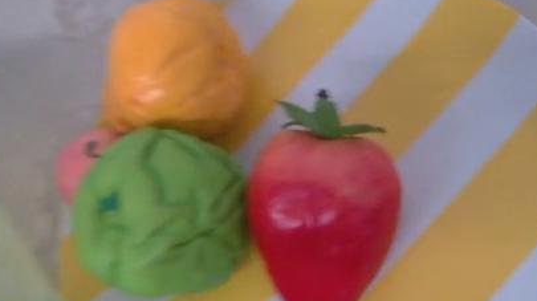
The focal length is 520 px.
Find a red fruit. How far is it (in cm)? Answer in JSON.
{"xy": [322, 183], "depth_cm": 18.5}
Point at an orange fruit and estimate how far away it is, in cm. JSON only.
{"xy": [178, 62], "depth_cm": 21.4}
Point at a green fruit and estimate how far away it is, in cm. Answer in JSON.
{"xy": [161, 222], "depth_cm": 18.6}
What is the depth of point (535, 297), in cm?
19.2
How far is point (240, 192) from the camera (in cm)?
20.9
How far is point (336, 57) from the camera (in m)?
0.258
